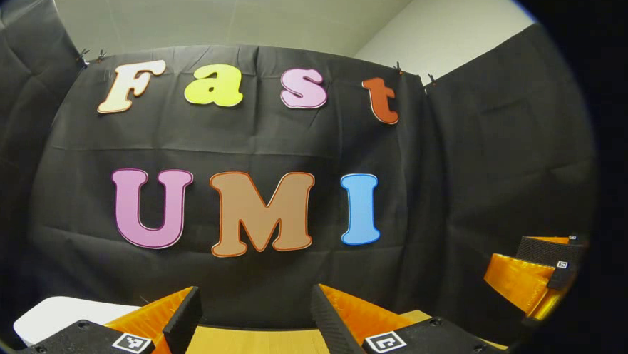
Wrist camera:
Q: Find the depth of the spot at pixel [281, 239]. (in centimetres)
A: Close to 68.5 centimetres.
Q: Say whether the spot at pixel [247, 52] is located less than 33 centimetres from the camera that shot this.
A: no
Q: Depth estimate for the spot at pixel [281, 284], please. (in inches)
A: That's 26.2 inches.
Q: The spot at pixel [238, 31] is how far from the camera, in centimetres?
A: Close to 150.6 centimetres.
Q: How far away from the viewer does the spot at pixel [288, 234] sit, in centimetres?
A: Maybe 69.4 centimetres.
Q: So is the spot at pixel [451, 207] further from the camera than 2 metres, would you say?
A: no
